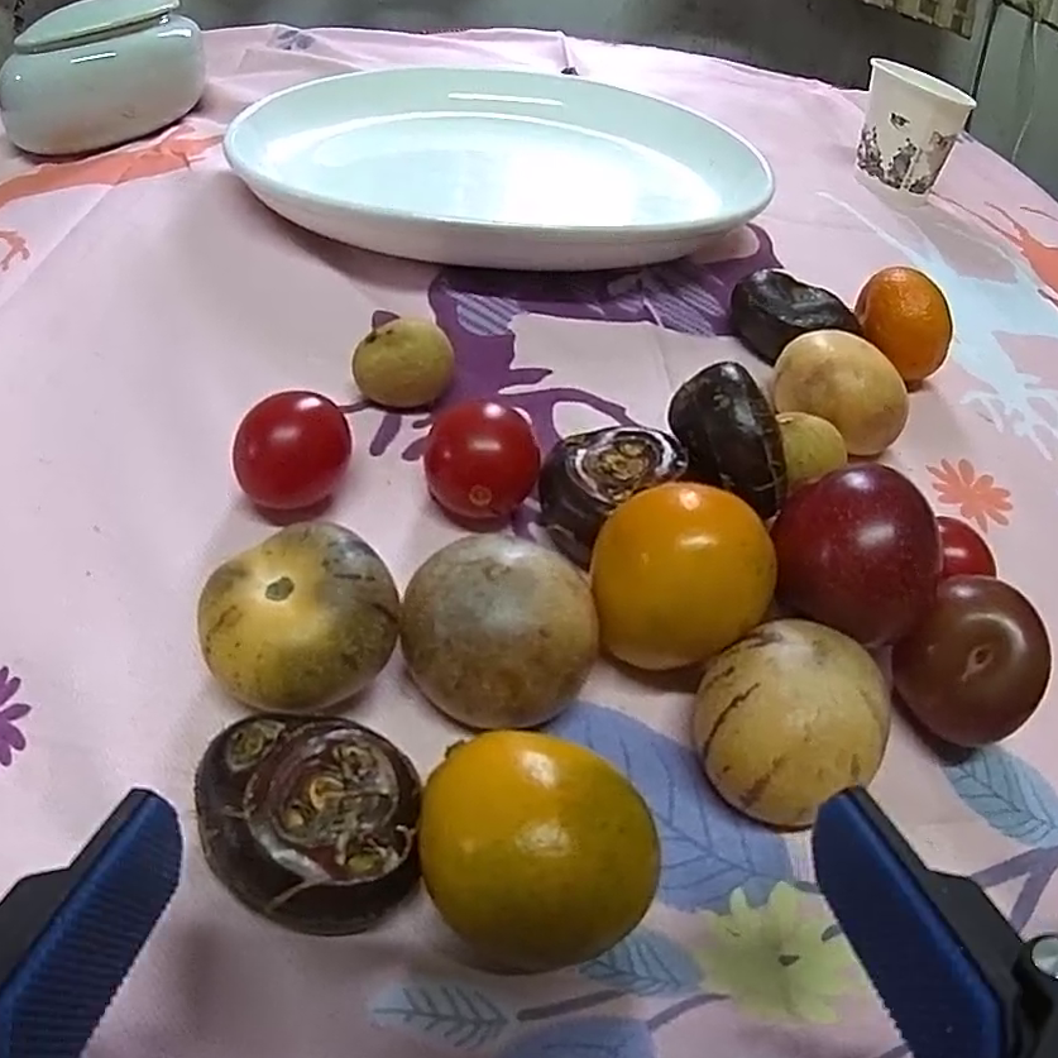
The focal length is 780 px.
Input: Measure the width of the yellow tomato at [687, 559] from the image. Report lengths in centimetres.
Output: That'd be about 3.8 cm.
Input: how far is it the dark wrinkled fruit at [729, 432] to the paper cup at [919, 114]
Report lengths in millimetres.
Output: I'd say 355 mm.
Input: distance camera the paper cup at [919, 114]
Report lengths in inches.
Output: I'd estimate 14.0 in.
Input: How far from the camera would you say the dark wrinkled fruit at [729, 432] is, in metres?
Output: It's about 0.182 m away.
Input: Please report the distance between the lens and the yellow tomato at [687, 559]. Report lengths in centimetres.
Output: It's about 14.7 cm away.
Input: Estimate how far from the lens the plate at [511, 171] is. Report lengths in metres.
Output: Estimated at 0.345 m.
